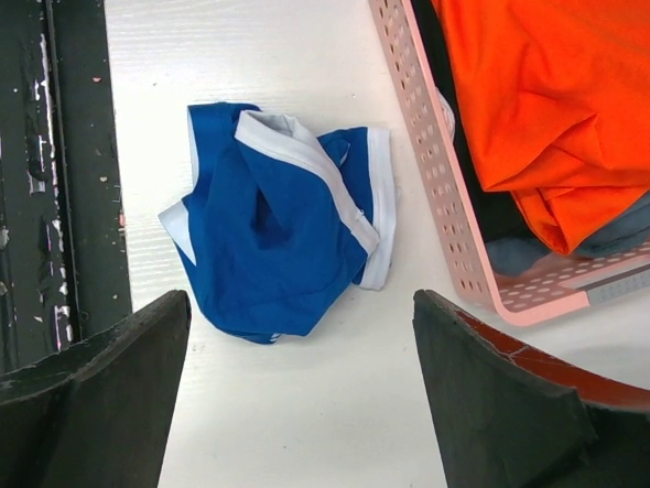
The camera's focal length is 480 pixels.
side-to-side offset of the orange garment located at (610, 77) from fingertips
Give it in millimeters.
199 mm right
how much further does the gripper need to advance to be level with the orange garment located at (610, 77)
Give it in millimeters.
195 mm
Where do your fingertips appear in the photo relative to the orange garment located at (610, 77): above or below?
below
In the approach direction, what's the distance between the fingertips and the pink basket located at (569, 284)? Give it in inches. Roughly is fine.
4 in
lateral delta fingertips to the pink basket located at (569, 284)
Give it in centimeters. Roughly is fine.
19 cm right
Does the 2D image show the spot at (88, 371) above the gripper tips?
no
